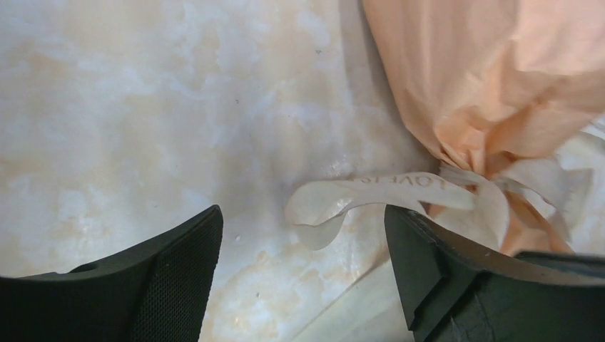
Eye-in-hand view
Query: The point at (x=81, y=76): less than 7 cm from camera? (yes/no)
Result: no
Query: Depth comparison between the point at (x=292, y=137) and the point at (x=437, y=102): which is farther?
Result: the point at (x=292, y=137)
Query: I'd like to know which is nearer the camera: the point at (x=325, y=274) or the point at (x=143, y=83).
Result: the point at (x=143, y=83)
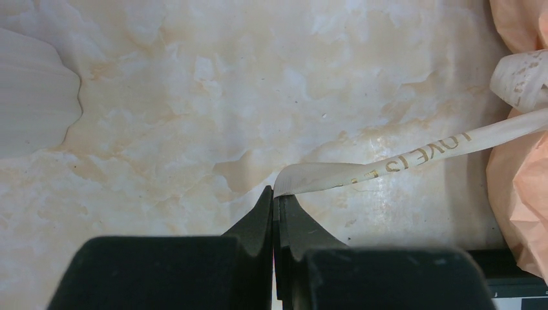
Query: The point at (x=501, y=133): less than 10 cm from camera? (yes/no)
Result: no
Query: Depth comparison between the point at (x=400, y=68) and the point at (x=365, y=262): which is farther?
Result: the point at (x=400, y=68)
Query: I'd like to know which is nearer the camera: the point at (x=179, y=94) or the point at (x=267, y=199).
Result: the point at (x=267, y=199)
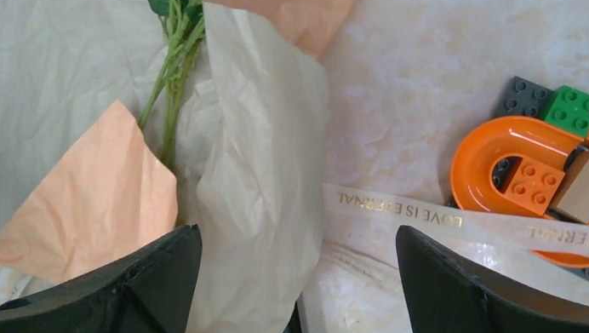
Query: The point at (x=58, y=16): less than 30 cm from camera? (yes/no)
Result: no
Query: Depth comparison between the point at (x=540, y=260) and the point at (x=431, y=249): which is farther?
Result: the point at (x=540, y=260)
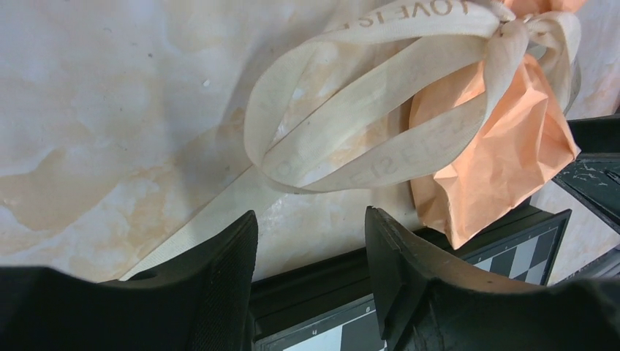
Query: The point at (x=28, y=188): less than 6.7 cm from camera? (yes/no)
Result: no
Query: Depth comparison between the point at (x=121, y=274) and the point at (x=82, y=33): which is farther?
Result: the point at (x=121, y=274)
